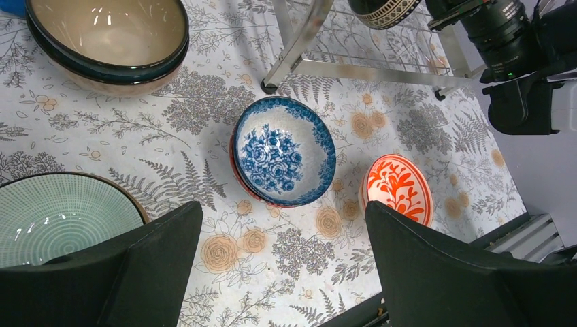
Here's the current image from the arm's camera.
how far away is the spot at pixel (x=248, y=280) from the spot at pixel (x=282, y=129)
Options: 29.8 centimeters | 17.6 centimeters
17.6 centimeters
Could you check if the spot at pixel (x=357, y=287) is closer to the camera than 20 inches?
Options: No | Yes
Yes
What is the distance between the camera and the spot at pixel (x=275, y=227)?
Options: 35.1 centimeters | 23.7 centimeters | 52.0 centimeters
35.1 centimeters
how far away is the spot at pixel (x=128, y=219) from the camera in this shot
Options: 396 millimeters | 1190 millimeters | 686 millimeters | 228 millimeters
228 millimeters
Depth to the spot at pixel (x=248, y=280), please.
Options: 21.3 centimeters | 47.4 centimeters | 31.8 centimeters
31.8 centimeters
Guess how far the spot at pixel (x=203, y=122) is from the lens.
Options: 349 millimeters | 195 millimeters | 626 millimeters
349 millimeters
